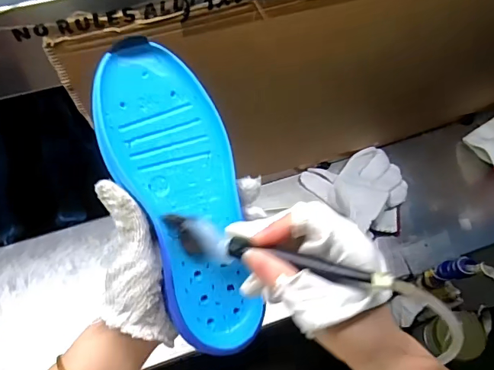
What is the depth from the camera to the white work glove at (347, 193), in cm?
71.5
